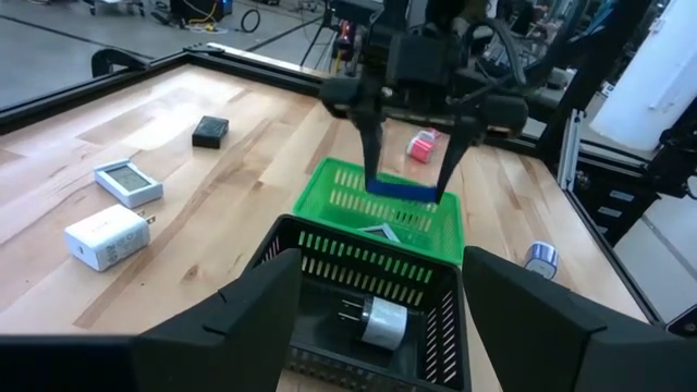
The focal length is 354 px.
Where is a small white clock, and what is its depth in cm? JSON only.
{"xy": [128, 180], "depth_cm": 34.6}
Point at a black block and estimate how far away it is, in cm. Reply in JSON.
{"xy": [210, 130], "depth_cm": 45.5}
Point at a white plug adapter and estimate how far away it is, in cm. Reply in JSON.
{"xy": [382, 322], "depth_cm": 25.6}
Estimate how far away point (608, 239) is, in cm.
73.0
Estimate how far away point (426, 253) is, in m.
0.287
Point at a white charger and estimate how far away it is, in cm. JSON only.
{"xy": [106, 235], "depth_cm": 26.6}
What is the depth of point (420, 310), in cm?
30.0
